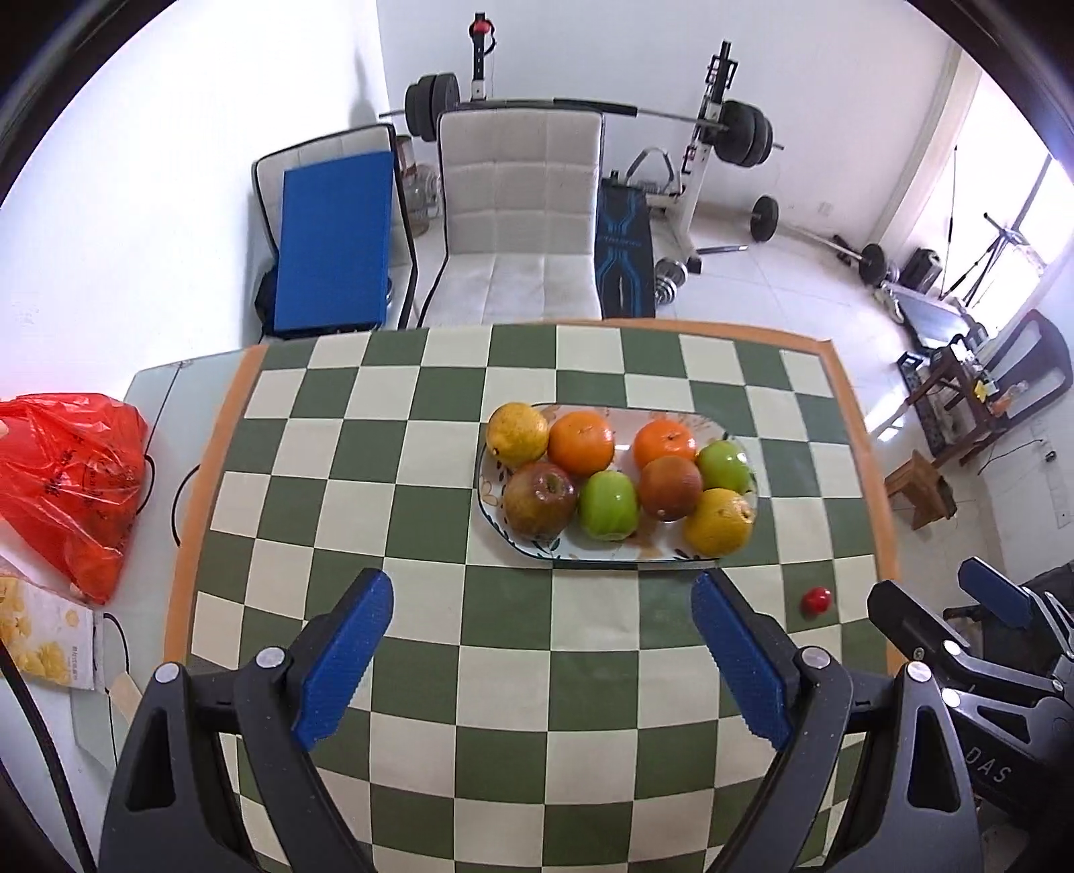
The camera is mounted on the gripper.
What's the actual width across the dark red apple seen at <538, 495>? 60 mm
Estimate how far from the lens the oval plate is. 369 mm
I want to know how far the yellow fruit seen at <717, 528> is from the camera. 318 mm
